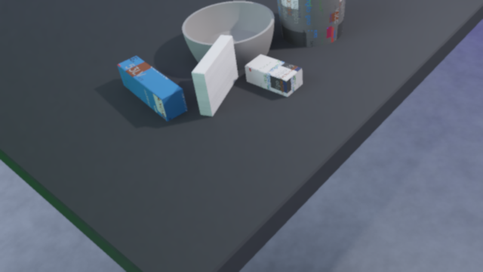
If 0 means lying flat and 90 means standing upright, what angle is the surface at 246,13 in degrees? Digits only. 79
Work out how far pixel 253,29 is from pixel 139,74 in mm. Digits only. 182
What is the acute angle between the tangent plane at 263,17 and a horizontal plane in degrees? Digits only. 80
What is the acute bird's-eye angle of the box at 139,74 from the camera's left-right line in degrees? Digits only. 51
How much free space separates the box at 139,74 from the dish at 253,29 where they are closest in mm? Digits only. 57
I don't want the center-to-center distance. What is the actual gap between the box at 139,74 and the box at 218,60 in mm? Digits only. 18
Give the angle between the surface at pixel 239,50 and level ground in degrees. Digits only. 81
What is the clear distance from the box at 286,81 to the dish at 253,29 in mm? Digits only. 11
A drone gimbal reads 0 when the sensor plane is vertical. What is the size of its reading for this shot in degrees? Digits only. 40
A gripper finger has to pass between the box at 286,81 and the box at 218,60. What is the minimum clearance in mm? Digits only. 14
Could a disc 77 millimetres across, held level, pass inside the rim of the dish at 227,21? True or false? True.
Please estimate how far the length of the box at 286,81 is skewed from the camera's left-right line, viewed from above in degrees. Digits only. 40
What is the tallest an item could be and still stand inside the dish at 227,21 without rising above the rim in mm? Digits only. 37
